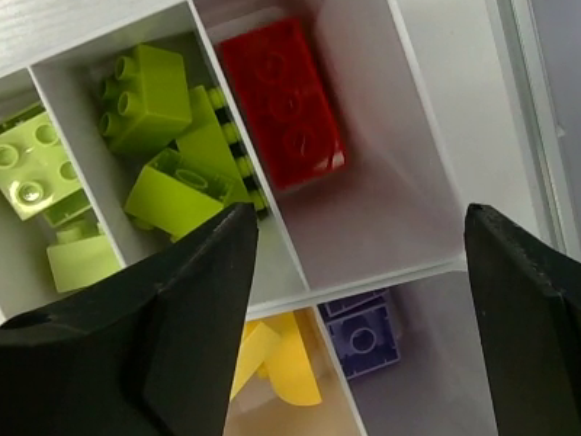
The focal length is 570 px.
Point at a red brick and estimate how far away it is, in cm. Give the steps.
Position in the image: (279, 102)
Endpoints: (255, 28), (315, 178)
Size in the image = sqrt((315 - 255)**2 + (178 - 28)**2) = 162 px
Real size ~ 6.6 cm
Distance = focal length * real size / size in the image = 570 * 6.6 / 162 = 23.2 cm
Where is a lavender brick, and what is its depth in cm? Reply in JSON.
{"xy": [363, 336], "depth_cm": 27.5}
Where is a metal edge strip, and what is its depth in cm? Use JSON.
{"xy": [509, 7], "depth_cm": 32.4}
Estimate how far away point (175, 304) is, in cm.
9.0
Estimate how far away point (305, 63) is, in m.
0.235
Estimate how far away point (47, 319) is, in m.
0.077
